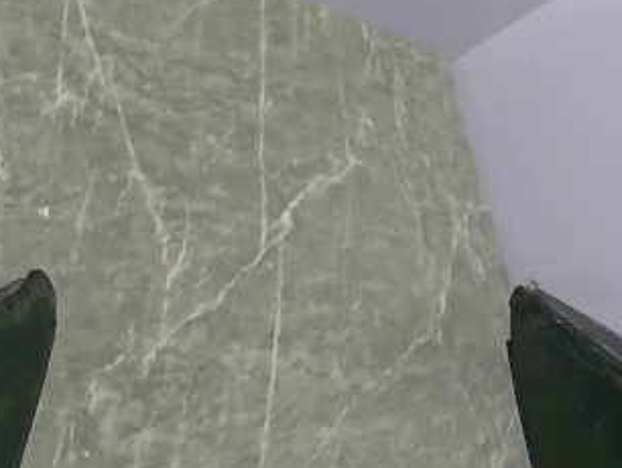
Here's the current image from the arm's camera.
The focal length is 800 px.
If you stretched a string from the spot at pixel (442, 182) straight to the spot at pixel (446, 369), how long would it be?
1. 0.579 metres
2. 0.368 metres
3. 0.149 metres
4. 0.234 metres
4.
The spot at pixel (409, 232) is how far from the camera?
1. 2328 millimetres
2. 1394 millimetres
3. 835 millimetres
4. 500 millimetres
3.
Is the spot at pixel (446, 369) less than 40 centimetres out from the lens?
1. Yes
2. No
2.
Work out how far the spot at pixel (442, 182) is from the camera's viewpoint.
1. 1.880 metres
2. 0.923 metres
2.
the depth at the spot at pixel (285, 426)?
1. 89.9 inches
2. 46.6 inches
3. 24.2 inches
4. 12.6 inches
3.
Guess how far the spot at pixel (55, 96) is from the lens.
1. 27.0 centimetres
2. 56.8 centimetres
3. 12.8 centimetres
2.
